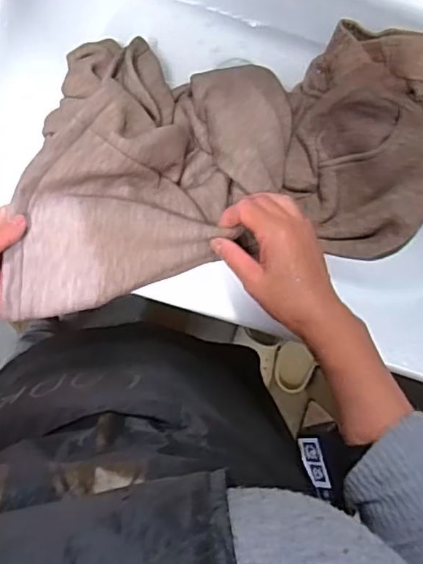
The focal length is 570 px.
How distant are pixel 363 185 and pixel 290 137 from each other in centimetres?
8.9

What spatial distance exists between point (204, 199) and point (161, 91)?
0.447 feet

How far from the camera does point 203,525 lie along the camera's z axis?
21.5cm

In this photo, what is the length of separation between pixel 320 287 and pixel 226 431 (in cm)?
14.2

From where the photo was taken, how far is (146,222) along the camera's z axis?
0.504 meters

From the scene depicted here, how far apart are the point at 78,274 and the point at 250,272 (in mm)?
151

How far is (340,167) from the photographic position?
0.584 m

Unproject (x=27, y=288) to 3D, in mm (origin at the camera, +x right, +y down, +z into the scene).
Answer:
(-159, 5, 489)

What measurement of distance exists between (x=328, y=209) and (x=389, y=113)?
0.114m

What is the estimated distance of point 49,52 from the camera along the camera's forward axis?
0.577 m

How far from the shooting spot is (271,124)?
54.9 centimetres

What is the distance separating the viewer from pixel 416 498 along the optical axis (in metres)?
0.400

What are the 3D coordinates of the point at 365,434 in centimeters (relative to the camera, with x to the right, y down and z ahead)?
(10.9, 10.7, 42.9)

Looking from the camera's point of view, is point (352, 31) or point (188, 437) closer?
point (188, 437)

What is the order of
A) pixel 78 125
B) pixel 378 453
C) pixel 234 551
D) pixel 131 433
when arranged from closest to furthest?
pixel 234 551 < pixel 131 433 < pixel 378 453 < pixel 78 125

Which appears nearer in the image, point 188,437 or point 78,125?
point 188,437

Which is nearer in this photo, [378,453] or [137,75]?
[378,453]

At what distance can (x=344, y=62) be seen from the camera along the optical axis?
0.607m

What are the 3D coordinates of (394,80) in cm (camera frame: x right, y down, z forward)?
(19.6, -21.6, 60.2)

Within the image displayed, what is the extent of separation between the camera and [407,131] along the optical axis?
562mm

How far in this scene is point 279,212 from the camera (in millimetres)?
497

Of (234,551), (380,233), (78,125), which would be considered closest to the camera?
(234,551)

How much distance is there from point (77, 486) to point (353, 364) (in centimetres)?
23.2
